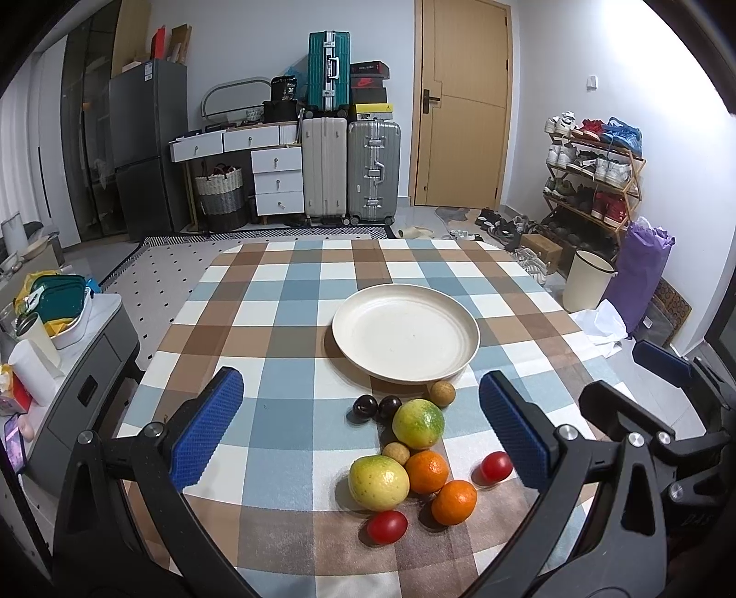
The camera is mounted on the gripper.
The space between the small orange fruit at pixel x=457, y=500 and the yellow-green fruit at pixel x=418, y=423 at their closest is 4.1cm.
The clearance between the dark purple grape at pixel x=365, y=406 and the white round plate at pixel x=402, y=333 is 5.2cm.
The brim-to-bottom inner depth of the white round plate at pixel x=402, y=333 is 2.2cm.
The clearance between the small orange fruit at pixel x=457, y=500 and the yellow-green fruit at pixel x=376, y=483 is 2.2cm.
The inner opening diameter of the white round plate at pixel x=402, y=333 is 18.4cm.
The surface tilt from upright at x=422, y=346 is 88 degrees.
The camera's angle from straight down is 55 degrees.
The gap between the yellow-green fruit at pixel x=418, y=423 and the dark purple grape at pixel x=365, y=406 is 2.5cm.
